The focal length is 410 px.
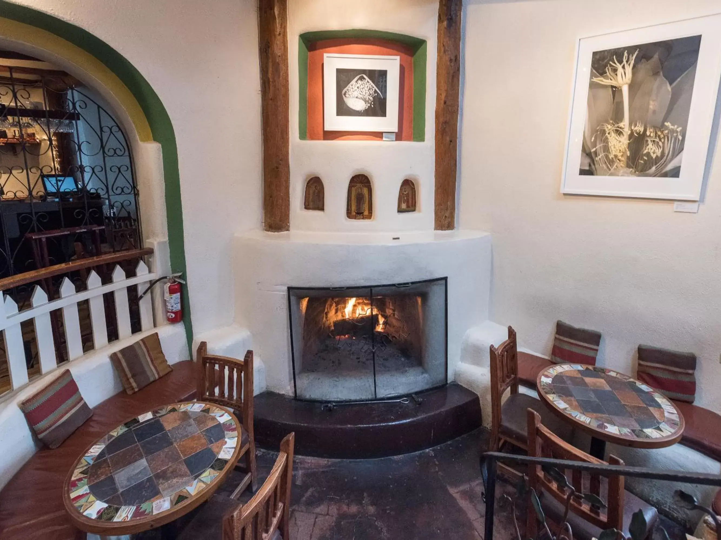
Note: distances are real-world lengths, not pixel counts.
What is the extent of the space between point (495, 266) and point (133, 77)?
3.17 m

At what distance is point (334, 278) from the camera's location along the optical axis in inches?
125

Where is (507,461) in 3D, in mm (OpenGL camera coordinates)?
(1010, -1321, -2813)

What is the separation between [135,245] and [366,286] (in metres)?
1.97

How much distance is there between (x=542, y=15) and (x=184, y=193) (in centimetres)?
307

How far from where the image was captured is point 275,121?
3.35 m

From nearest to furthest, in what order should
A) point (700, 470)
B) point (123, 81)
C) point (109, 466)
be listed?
point (109, 466) < point (700, 470) < point (123, 81)

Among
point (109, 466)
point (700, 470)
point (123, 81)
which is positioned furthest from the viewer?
point (123, 81)

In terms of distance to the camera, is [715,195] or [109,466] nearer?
[109,466]

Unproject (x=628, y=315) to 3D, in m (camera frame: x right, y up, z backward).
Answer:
(2.00, -0.34, -3.02)

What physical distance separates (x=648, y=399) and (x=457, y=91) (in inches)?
106

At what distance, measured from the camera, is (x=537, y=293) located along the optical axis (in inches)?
136

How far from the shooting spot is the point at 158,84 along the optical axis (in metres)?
2.95

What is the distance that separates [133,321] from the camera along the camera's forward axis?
3.55m

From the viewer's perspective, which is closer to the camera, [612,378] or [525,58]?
[612,378]

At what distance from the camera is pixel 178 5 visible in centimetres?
295

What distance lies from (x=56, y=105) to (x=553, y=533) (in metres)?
6.52

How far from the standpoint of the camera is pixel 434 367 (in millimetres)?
3417

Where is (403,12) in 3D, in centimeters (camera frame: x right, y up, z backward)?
(35, 208, -332)

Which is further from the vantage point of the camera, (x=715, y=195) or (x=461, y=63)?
(x=461, y=63)

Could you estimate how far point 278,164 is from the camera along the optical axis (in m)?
3.41

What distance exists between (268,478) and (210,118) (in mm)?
2705

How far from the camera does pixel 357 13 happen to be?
325 cm
